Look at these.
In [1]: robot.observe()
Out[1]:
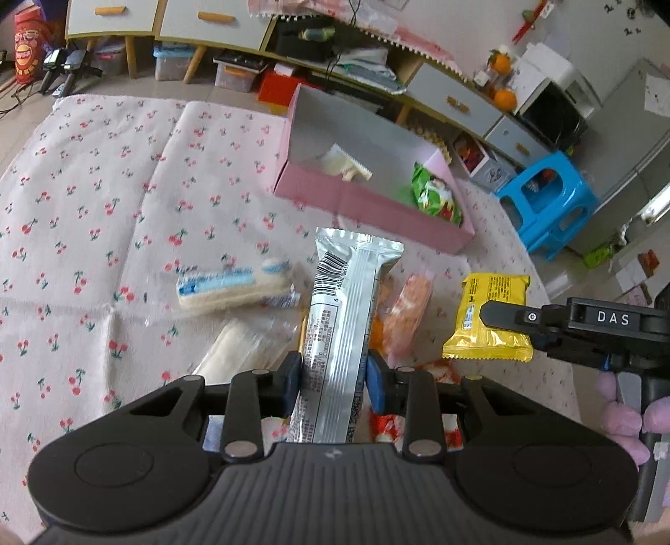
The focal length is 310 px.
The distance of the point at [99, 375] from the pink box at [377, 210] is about 29.6 centimetres.
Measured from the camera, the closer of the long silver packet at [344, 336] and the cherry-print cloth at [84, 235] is the long silver packet.
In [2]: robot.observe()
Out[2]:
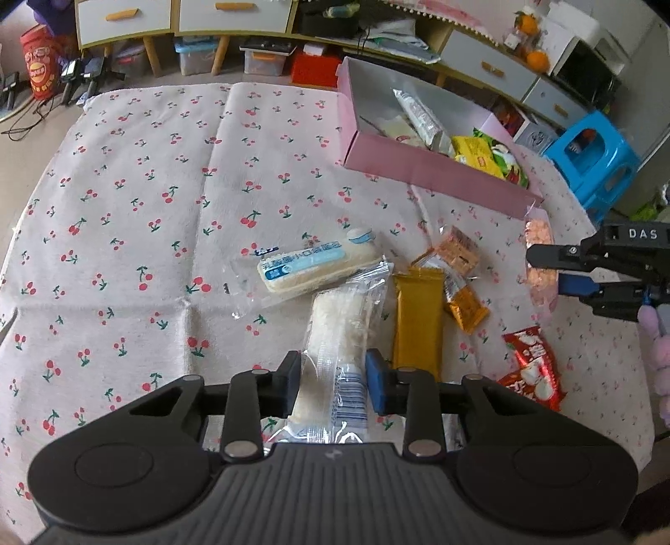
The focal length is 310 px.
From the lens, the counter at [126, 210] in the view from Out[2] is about 20.8 centimetres away.
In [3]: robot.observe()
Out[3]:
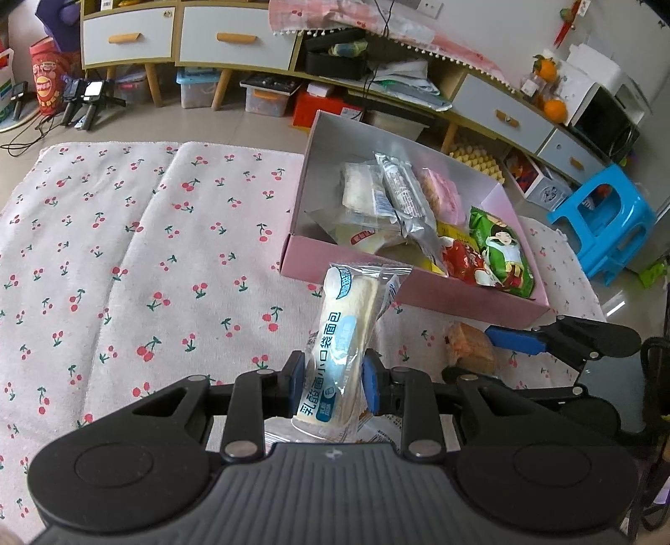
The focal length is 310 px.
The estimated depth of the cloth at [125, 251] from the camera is 20.3 centimetres.
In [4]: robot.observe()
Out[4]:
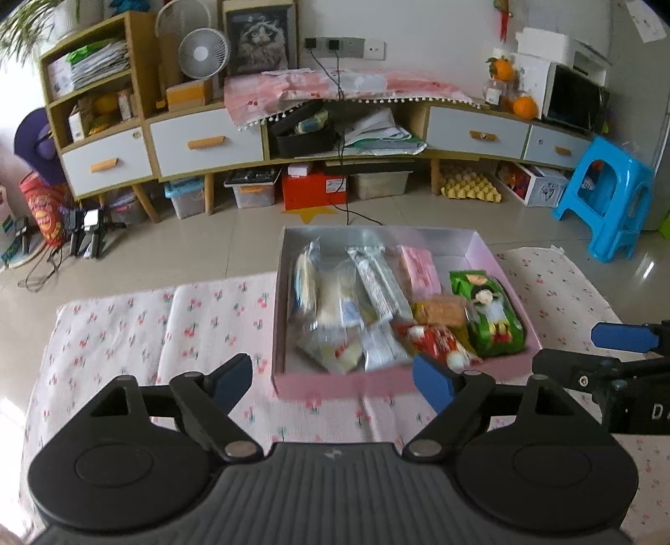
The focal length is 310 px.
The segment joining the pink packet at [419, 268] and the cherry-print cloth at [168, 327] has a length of 28.7 centimetres.
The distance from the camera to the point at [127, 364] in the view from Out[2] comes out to 16.0 centimetres.
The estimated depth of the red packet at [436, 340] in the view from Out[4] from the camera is 24.3 centimetres.
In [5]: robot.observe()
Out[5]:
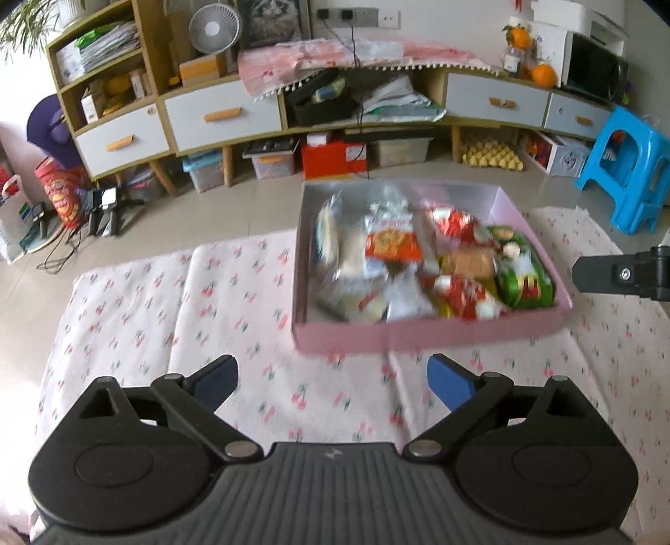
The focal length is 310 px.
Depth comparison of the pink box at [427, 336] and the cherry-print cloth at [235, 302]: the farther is the cherry-print cloth.
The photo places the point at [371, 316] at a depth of 25.5 centimetres.
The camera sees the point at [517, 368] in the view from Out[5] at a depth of 23.3 centimetres.
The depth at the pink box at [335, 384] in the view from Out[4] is 23.6 centimetres.
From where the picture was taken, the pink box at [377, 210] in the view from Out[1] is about 32.3 centimetres away.
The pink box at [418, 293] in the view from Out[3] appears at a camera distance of 23.5 centimetres.
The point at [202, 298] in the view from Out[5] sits 30.1 centimetres from the camera.
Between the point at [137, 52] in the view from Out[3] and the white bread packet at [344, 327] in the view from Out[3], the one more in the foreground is the white bread packet at [344, 327] in the view from Out[3].
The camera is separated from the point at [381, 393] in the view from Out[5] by 22.8 centimetres.
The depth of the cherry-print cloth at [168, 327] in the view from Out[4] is 30.9 centimetres.
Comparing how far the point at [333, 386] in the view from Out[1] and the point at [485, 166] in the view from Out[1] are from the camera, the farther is the point at [485, 166] in the view from Out[1].
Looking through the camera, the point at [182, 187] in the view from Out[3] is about 25.2 centimetres away.
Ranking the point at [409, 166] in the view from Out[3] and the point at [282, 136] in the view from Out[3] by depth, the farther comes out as the point at [282, 136] in the view from Out[3].
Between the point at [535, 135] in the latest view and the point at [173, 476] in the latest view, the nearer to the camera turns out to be the point at [173, 476] in the latest view.
